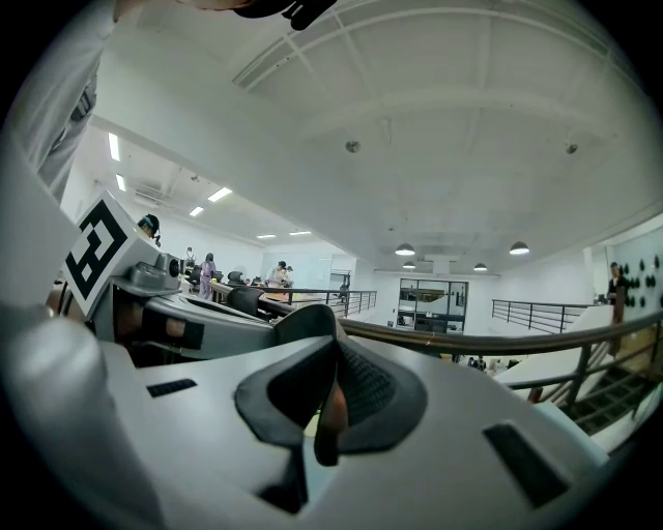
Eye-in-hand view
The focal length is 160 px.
How much distance lies between the spot at pixel (208, 239) and the spot at pixel (359, 233), point to point? [m] Reply in plain English.
I'd say 5.34 meters.
Which is nearest the camera out of the spot at pixel (405, 165) and the spot at pixel (359, 233)? Reply in plain English.
Pretty sure it's the spot at pixel (405, 165).
How far back from the lens is the spot at pixel (204, 252)? [m] Reply in plain English.
About 4.55 meters.
Determine the distance from the spot at pixel (399, 235) to the spot at pixel (327, 260). [m] Reply in plain English.
Looks like 2.68 meters.
Which one is closer up, the spot at pixel (399, 235) or the spot at pixel (327, 260)? Reply in plain English.
Going with the spot at pixel (399, 235).
